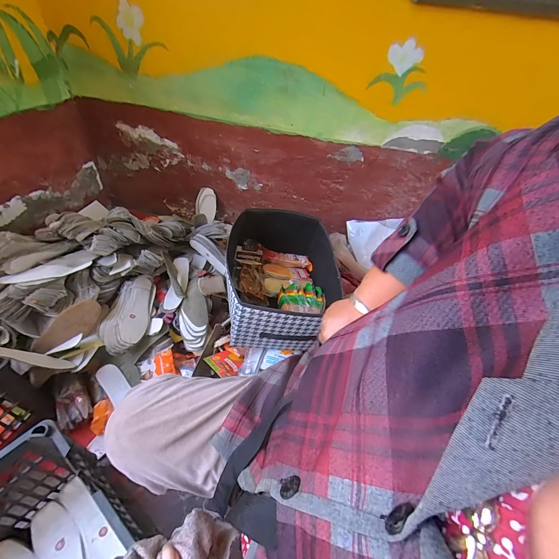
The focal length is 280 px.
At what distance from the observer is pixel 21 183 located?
1.074 meters

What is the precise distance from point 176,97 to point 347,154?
728 mm

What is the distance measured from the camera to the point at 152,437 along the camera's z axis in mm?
391

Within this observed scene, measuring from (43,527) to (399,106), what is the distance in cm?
149.1

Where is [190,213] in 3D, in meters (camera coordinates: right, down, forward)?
(-0.477, -0.355, 1.480)

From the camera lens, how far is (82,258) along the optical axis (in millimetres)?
837

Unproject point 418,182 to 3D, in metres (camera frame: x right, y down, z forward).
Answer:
(0.564, -0.393, 1.120)

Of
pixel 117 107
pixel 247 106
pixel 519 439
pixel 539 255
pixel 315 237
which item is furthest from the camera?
pixel 117 107

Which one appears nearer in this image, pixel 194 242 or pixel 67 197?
pixel 194 242

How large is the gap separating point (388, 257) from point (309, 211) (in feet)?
3.341

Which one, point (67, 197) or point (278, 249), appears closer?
point (278, 249)

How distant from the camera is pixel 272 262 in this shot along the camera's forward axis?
39.38 inches

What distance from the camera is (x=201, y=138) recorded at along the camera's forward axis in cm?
121.7

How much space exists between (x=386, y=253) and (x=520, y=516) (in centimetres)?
26.9

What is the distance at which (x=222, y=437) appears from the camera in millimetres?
384

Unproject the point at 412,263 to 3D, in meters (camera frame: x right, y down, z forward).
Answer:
(0.161, -0.020, 0.334)

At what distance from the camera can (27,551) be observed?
0.533 metres

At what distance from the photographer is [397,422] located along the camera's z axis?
0.548ft

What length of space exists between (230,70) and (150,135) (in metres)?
0.483

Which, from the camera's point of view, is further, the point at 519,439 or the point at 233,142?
the point at 233,142

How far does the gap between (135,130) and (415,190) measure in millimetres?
1261

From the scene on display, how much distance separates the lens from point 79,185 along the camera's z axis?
1349mm

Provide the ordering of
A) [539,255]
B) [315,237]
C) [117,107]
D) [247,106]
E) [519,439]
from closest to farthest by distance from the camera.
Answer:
[519,439] → [539,255] → [315,237] → [247,106] → [117,107]
